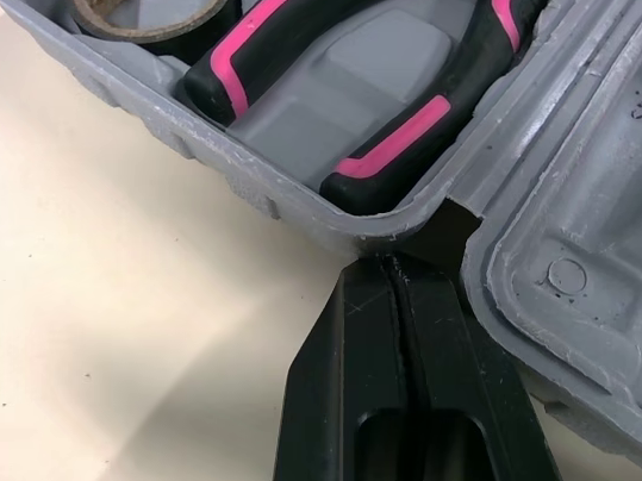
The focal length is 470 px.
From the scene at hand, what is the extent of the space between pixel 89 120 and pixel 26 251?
0.04 m

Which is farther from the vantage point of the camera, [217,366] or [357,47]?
[357,47]

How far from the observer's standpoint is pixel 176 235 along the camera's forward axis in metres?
0.10

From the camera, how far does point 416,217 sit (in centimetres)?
8.1

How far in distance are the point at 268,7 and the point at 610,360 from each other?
3.92 inches

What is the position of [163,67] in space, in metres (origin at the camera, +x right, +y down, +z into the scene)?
(-0.034, -0.038, 0.102)

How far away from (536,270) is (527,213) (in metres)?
0.02

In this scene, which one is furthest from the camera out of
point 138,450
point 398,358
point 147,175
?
point 147,175

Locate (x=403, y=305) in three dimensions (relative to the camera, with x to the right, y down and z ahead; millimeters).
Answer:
(13, 10, 73)

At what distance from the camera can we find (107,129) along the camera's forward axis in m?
0.12

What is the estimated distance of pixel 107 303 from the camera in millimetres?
100

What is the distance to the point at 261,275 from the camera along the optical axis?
10.0 cm

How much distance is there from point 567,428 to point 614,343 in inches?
0.69

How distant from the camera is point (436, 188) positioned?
0.08m

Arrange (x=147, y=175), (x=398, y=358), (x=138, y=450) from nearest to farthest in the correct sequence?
(x=398, y=358)
(x=138, y=450)
(x=147, y=175)

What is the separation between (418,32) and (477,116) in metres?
0.04

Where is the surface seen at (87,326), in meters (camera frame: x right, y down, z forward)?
(-0.048, 0.018, 0.099)

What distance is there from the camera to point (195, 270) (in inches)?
4.00

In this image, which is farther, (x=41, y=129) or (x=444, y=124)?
(x=41, y=129)

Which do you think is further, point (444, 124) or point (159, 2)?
point (159, 2)

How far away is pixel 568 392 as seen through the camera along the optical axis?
7.0cm

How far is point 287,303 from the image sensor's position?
0.10 meters

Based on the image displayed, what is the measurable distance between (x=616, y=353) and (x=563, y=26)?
6.9cm
